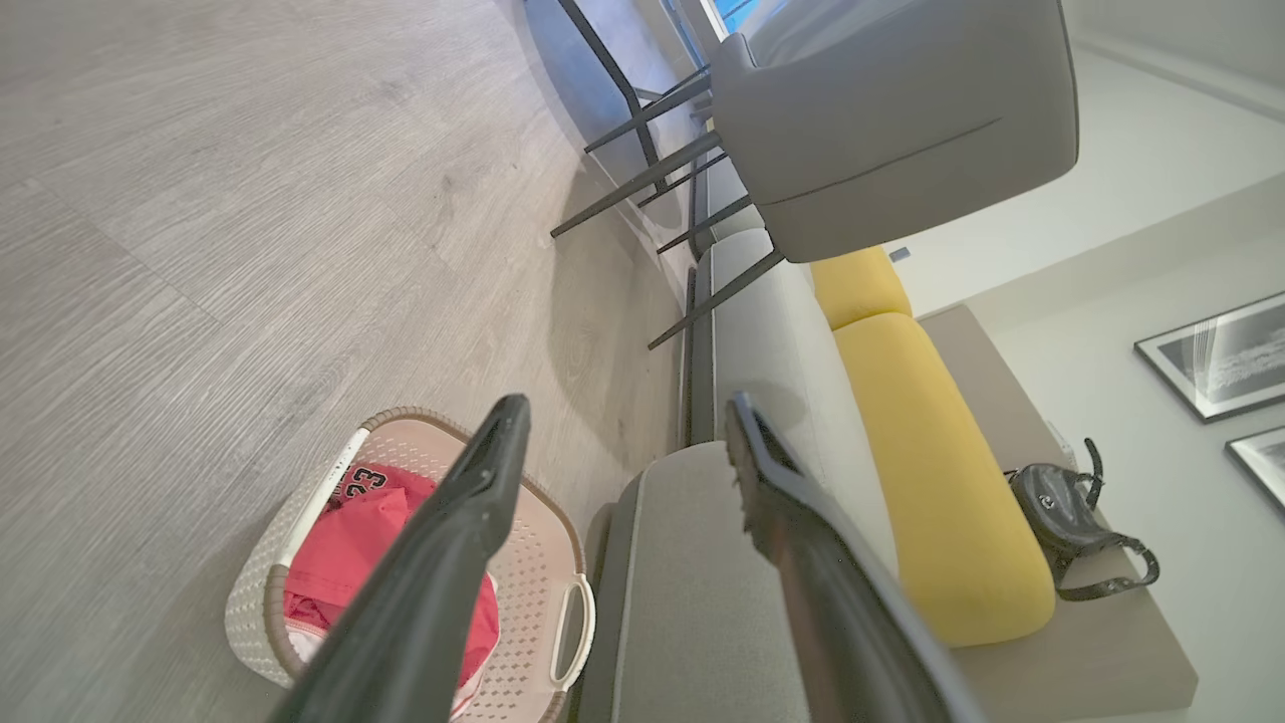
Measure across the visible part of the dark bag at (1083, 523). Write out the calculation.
Actual size ≈ 38.1 cm
Edge pixels: (1057, 466), (1115, 593)
Size in pixels = √((1115 - 1057)² + (593 - 466)²) = 140 px
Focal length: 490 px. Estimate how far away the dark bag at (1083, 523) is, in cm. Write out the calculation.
Distance from the camera = focal length × actual size / size in pixels = 490 × 38.1 / 140 = 133.3 cm
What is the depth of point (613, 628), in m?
0.61
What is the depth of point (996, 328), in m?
2.21
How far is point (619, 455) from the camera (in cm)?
95.8
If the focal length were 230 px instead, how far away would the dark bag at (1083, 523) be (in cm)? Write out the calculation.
Distance from the camera = focal length × actual size / size in pixels = 230 × 38.1 / 140 = 62.6 cm
